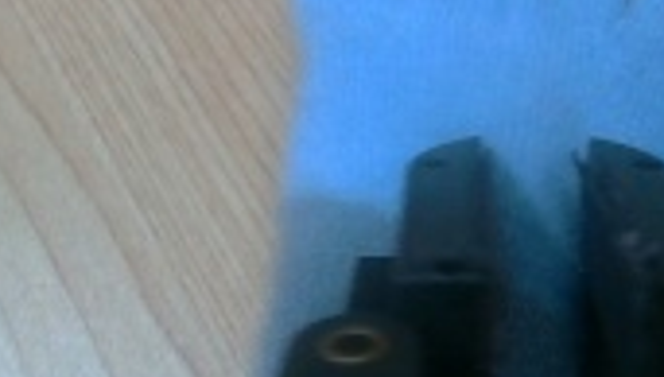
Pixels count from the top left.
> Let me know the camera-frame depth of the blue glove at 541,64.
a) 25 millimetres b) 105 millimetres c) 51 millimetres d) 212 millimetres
b) 105 millimetres
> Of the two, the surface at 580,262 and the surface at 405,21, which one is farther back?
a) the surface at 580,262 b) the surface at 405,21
b) the surface at 405,21
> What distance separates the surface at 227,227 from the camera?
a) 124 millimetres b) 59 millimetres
a) 124 millimetres
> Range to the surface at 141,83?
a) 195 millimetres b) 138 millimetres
b) 138 millimetres
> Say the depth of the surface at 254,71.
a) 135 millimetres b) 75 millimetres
a) 135 millimetres
